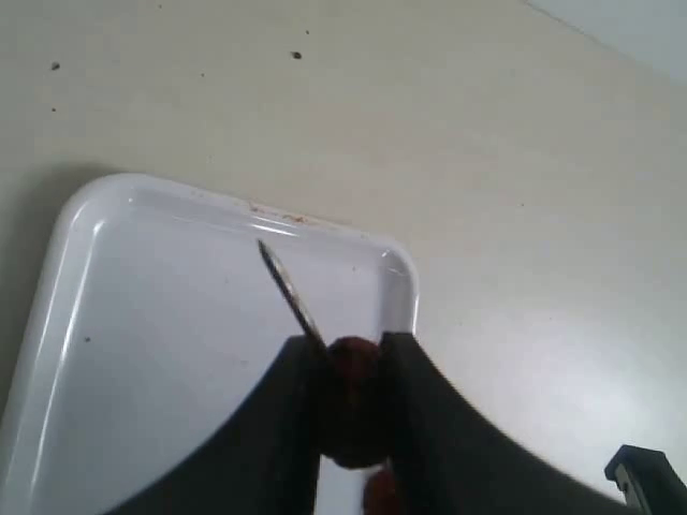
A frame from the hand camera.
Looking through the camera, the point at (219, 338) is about 26.1 cm away.
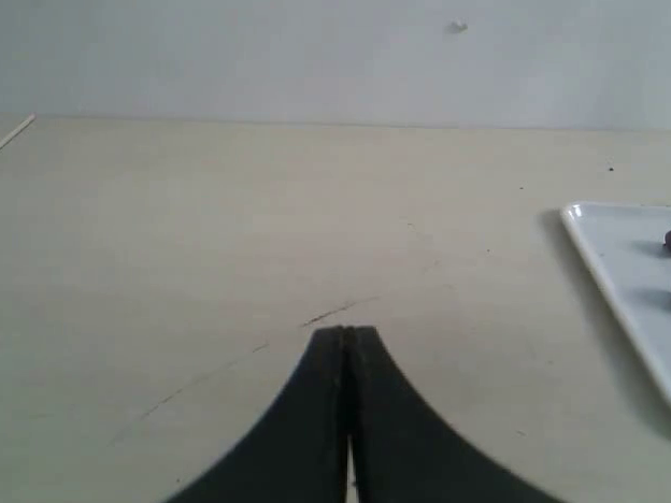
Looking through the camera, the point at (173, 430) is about 31.3 cm away.
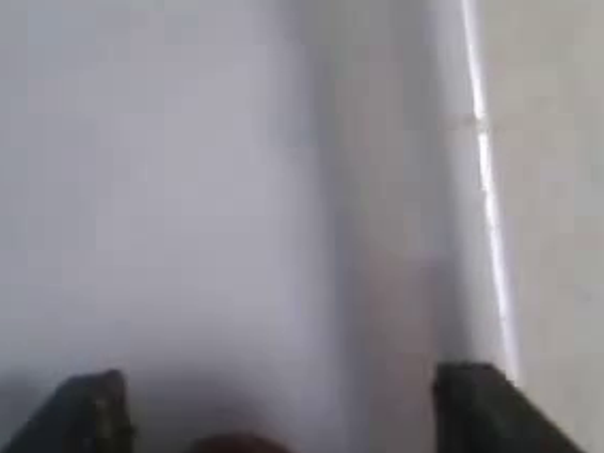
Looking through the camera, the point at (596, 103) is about 14.0 cm away.
